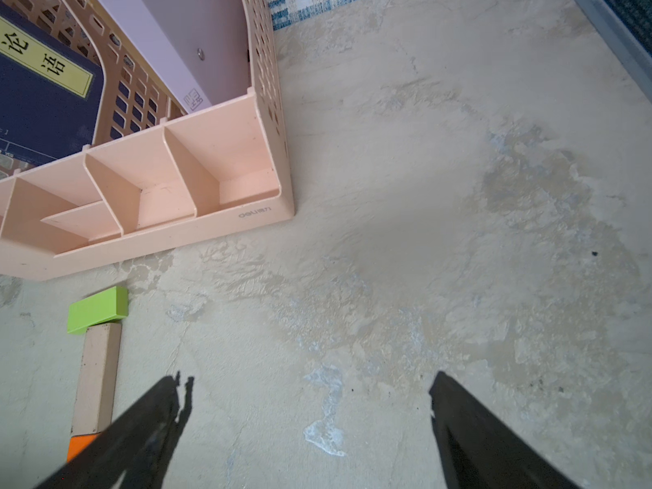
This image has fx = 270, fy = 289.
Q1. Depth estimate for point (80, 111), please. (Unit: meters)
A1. 0.280

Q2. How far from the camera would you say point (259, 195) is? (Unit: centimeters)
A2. 28.6

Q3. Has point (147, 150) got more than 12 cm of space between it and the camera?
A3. yes

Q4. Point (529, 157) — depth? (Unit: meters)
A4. 0.257

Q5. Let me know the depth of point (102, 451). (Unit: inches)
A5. 2.4

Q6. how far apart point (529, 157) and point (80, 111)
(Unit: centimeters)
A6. 45.4

